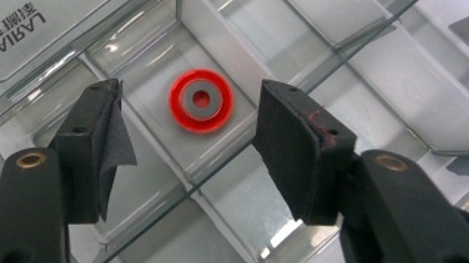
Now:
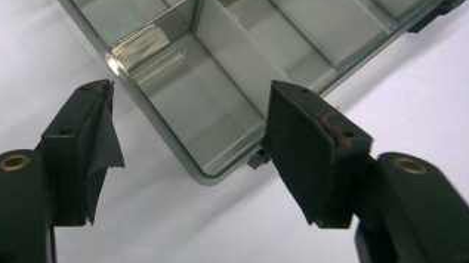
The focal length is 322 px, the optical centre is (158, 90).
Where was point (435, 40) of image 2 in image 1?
out of view
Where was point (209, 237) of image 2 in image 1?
out of view
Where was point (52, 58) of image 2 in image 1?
hidden
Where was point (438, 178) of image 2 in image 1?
on the gripper
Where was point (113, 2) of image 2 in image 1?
hidden
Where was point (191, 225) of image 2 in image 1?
out of view
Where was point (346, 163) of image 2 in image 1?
on the gripper
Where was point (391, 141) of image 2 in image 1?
out of view
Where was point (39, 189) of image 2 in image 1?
on the gripper
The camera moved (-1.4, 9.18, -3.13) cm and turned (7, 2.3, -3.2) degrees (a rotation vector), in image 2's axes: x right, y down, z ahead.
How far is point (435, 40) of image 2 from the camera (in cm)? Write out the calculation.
In image 1: out of view, so can't triangulate
Depth by eye ≈ 17.8 cm
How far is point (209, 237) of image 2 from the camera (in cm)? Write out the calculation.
In image 1: out of view, so can't triangulate
Depth by eye ≈ 14.7 cm
